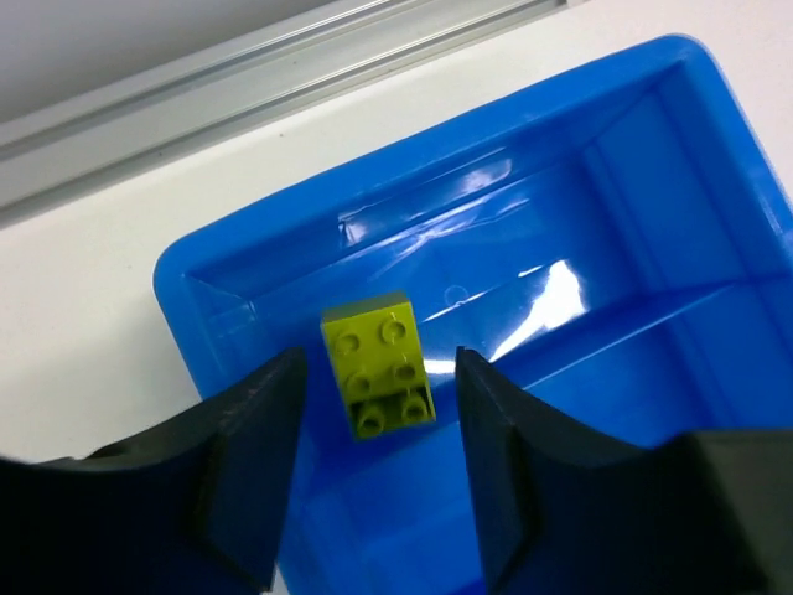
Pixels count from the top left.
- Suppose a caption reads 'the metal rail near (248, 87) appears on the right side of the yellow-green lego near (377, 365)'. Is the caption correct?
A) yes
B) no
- B)
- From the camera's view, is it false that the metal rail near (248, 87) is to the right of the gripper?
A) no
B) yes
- B)
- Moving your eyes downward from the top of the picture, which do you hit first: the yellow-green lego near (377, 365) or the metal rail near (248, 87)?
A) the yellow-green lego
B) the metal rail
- B)
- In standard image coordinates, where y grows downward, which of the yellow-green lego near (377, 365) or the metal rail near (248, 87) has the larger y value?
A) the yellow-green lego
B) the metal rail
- A)
